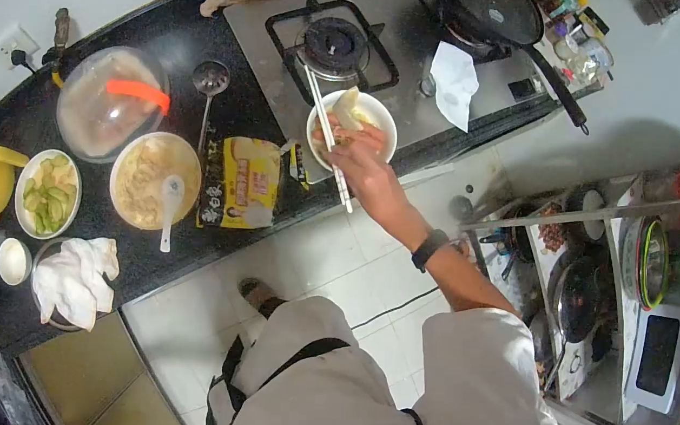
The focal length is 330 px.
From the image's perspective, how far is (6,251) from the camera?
0.398 m

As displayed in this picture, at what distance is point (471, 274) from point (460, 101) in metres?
0.418

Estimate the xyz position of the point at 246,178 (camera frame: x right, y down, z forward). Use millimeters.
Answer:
(-156, -59, 541)

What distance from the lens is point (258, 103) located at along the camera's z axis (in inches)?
22.57

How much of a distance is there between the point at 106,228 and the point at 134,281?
0.112 meters

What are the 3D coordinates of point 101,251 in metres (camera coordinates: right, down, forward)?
(-0.423, 0.063, 0.479)

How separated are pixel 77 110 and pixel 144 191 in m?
0.209

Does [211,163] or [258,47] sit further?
[258,47]

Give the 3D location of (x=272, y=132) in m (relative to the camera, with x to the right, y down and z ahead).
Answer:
(-0.117, -0.143, 0.566)

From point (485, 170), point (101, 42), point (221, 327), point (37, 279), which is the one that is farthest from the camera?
point (485, 170)

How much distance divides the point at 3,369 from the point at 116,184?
52.2 centimetres

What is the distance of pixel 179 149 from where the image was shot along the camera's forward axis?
0.525 metres

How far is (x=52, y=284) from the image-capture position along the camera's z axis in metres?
0.399

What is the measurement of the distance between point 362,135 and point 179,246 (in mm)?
368

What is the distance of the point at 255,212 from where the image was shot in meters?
0.532

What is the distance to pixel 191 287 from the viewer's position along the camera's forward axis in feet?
3.698

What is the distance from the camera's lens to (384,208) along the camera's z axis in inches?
18.18

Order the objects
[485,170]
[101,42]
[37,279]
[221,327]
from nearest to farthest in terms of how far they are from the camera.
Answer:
[37,279], [101,42], [221,327], [485,170]

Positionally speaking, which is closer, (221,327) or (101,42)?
(101,42)

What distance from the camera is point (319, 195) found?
0.586 m

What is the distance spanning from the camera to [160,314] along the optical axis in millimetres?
1094

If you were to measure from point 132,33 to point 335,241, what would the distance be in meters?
1.076

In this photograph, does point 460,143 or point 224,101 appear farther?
point 460,143
